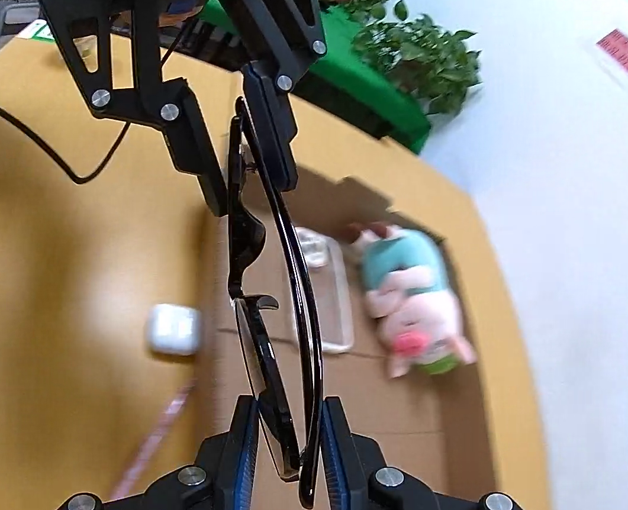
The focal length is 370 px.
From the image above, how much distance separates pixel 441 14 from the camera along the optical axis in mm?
1274

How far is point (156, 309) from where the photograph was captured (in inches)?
10.91

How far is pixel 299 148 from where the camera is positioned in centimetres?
54.0

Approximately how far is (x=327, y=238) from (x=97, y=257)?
0.874 feet

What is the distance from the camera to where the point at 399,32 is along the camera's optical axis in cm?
98.7

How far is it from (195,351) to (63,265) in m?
0.14

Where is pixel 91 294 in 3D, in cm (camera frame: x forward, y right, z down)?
(26.0, -18.3, 2.7)

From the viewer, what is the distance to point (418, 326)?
1.275 ft

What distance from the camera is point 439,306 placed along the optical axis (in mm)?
389

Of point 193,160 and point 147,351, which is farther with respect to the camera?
point 147,351

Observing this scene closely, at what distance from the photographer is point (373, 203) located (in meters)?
0.44

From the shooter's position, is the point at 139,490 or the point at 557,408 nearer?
the point at 139,490

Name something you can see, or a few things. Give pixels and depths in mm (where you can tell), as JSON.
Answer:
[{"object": "plush pig", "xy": [409, 306], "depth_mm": 397}, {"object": "open cardboard box", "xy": [409, 436], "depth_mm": 377}, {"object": "pink pen", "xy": [154, 436], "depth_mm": 231}, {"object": "clear phone case", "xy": [338, 288]}]

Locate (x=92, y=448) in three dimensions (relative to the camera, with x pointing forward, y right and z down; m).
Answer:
(0.197, -0.158, 0.133)

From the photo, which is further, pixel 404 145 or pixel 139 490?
pixel 404 145

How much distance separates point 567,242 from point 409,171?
414 millimetres

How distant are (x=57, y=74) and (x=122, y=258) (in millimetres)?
306

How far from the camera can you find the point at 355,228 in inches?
17.73
